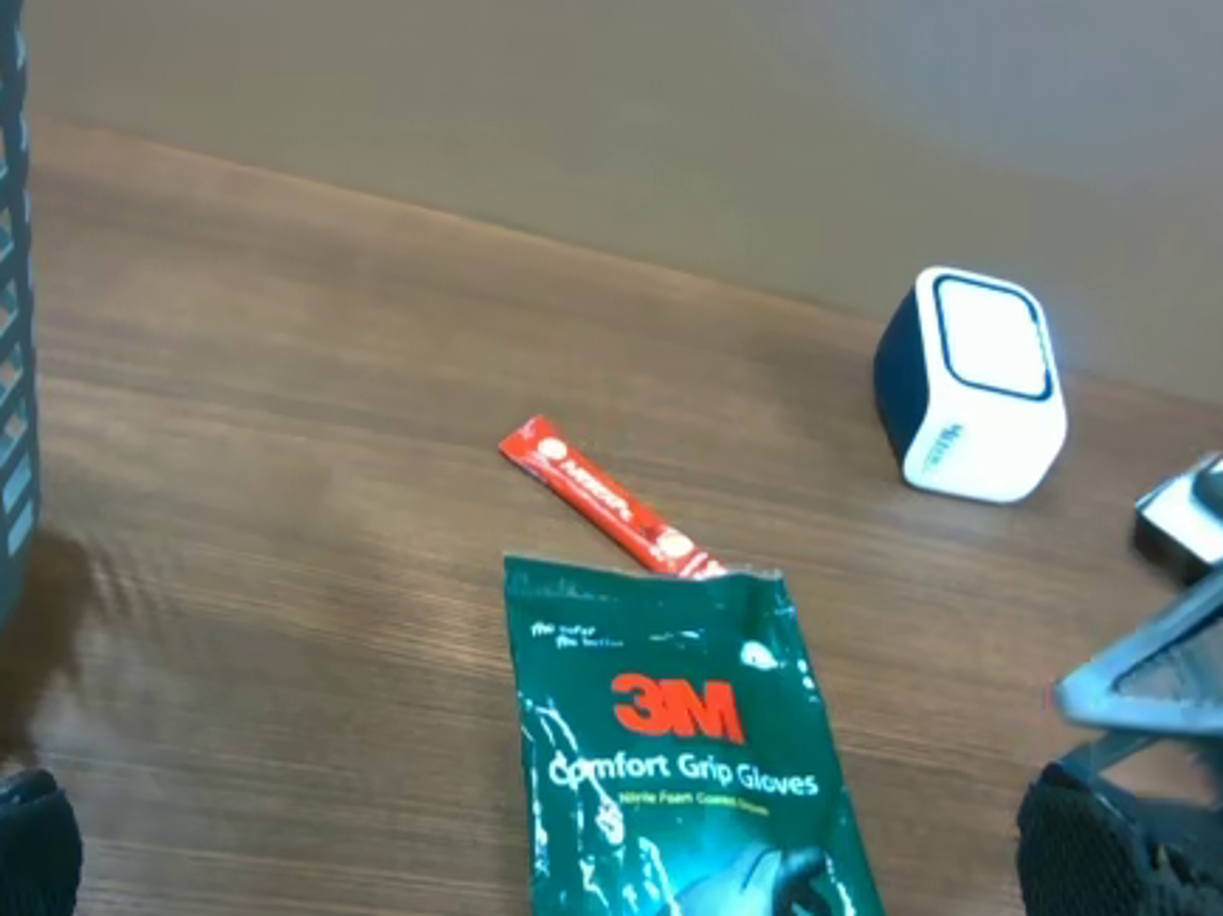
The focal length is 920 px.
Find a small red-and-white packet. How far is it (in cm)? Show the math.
Pixel: (539, 452)
Opposite edges: (518, 430), (693, 577)
Apparent size = sqrt((693 - 518)**2 + (577 - 430)**2) = 229 px
Actual size ~ 12.1 cm
Distance = focal length * actual size / apparent size = 920 * 12.1 / 229 = 48.6 cm
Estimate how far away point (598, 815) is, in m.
0.330
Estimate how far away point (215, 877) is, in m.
0.302
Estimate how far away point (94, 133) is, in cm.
61.4
